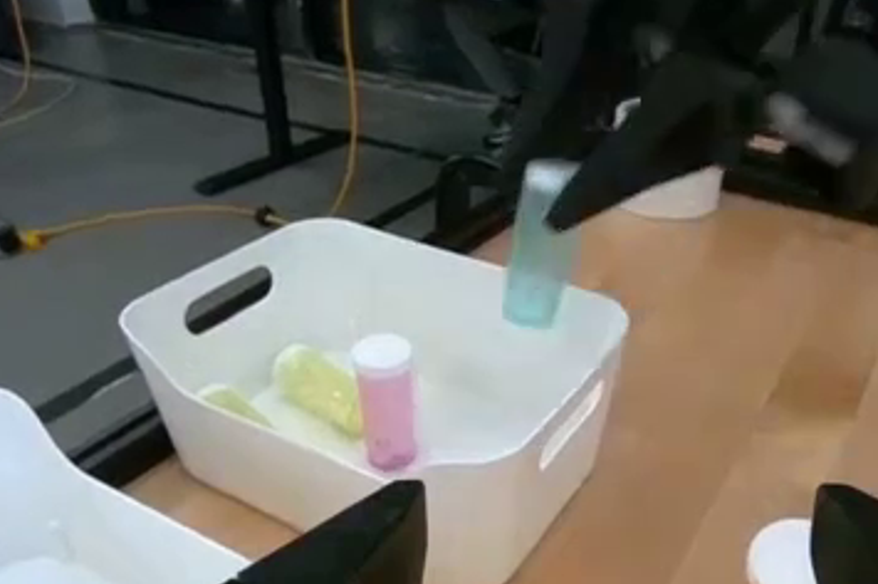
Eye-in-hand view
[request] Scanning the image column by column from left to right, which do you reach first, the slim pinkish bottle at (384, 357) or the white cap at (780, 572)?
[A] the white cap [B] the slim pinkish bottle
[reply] [B] the slim pinkish bottle
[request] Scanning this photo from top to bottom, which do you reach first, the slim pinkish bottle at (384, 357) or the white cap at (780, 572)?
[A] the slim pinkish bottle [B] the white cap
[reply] [A] the slim pinkish bottle
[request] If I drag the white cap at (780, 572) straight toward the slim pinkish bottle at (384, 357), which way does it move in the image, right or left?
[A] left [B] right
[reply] [A] left
